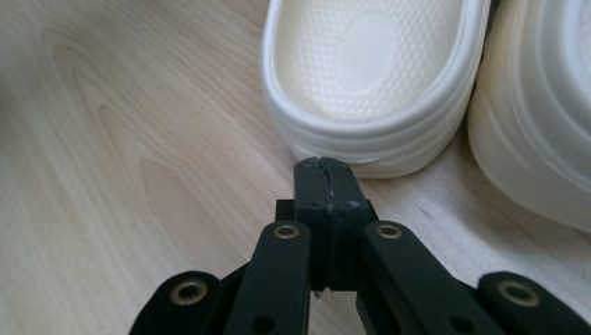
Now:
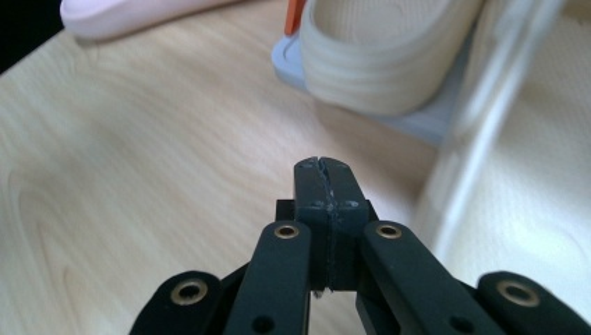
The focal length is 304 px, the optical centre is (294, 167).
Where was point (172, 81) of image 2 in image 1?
out of view
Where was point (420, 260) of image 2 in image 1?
on the gripper
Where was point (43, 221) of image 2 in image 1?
[78, 69]
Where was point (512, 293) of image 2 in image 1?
on the gripper
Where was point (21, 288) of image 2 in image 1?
[63, 122]
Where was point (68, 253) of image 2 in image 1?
[104, 94]
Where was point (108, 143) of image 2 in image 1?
[138, 0]
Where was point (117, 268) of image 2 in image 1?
[151, 104]
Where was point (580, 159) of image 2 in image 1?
out of view
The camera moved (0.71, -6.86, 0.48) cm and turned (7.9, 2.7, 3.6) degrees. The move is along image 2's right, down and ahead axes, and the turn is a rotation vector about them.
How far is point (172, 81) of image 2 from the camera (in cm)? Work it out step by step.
Match in image 1: out of view, so can't triangulate
Depth by eye ≈ 25.5 cm
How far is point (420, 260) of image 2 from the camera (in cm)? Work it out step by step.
Match in image 1: it moves with the camera, so can't triangulate
Depth by eye ≈ 6.2 cm
